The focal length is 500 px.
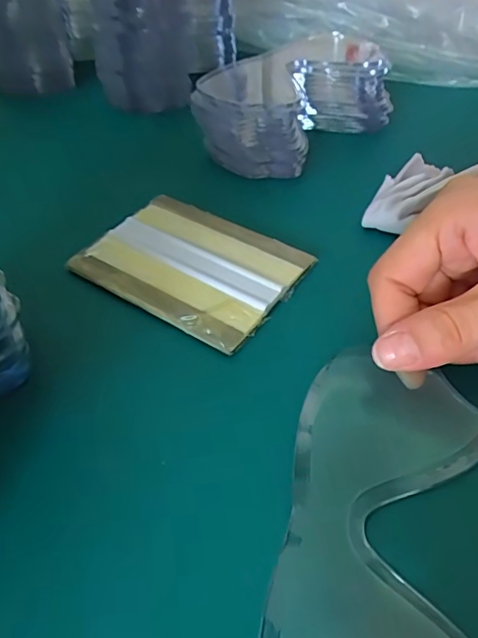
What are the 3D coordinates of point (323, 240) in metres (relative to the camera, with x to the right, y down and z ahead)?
(0.045, -0.042, 0.265)

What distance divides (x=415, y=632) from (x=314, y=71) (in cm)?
30.8

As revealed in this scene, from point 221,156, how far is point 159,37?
10.2 cm

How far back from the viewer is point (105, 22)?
0.331 meters

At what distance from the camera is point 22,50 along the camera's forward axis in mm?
362

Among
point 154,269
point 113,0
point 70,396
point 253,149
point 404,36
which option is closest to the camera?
point 70,396

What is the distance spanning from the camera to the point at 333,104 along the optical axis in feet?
1.074

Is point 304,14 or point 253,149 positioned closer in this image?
point 253,149

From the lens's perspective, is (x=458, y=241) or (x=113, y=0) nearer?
(x=458, y=241)

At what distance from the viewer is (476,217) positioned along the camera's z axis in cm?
17.5

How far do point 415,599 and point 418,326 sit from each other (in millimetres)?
88

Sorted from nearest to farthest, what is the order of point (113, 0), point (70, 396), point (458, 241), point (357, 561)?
point (357, 561)
point (458, 241)
point (70, 396)
point (113, 0)

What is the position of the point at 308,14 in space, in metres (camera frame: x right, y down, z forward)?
(0.061, -0.269, 0.438)

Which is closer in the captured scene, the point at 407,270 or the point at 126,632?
the point at 126,632

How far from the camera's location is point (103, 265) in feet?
0.806

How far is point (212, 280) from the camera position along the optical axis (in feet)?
0.777

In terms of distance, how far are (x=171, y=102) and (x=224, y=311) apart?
0.758 ft

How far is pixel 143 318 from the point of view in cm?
22.8

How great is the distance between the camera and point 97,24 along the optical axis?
0.334 meters

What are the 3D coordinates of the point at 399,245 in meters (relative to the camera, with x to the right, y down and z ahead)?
(0.062, -0.029, 0.194)

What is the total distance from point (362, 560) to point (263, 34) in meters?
0.420

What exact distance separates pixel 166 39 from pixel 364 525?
0.329 metres

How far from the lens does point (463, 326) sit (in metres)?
0.173
